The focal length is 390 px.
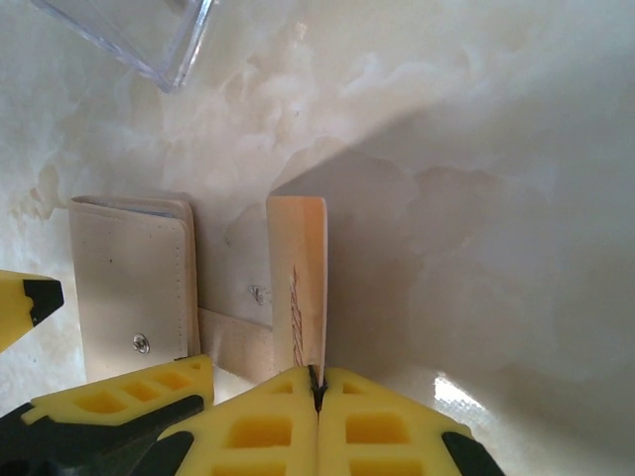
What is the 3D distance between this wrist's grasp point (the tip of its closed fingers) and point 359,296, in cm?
2.8

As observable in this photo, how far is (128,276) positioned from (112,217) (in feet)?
0.079

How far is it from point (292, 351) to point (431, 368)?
37mm

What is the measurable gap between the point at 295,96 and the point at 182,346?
0.097 meters

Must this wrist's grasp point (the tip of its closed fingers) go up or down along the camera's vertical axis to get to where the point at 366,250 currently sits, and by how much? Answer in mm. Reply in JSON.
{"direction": "up", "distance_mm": 33}

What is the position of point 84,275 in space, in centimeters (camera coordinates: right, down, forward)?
(-10.4, 1.5, 17.4)

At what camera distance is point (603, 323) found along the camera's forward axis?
7.8cm

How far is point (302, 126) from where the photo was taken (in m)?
0.111

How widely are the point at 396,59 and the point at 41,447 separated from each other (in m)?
0.113

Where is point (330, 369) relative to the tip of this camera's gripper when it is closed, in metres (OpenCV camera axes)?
(0.002, -0.007, -0.006)

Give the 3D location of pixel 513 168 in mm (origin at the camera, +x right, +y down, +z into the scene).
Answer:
(42, -16, 83)

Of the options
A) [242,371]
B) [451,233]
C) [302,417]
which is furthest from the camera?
[242,371]

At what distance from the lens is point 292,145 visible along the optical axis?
0.114m

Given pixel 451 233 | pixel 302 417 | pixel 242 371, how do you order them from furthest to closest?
pixel 242 371, pixel 451 233, pixel 302 417

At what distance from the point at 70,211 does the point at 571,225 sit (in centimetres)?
18.6

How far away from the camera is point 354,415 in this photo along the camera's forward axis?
70mm

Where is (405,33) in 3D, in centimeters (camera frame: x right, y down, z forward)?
(2.1, -4.9, 9.1)

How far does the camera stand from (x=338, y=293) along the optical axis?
11.3 cm

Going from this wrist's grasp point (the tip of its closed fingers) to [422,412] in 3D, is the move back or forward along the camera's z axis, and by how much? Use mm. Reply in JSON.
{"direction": "back", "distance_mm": 25}

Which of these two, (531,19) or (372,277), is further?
(372,277)

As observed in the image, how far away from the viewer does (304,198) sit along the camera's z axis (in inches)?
3.77

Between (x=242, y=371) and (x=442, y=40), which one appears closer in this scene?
(x=442, y=40)

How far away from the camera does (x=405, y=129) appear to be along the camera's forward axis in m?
0.095

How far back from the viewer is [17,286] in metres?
0.168

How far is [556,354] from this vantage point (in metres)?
0.083

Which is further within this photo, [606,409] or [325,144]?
[325,144]
